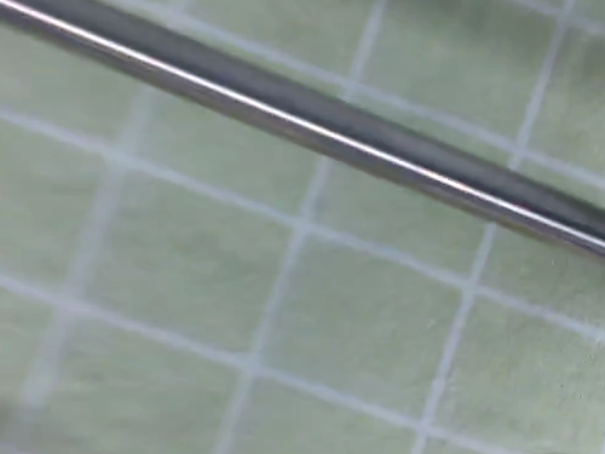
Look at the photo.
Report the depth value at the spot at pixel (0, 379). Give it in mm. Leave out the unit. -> 295
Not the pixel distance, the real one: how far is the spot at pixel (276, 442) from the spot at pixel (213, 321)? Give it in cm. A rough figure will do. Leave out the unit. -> 4
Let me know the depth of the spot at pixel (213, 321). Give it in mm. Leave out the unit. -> 296
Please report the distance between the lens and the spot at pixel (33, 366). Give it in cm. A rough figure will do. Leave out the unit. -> 30
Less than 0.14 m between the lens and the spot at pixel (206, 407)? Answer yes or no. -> No.
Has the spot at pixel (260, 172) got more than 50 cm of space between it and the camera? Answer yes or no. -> No.
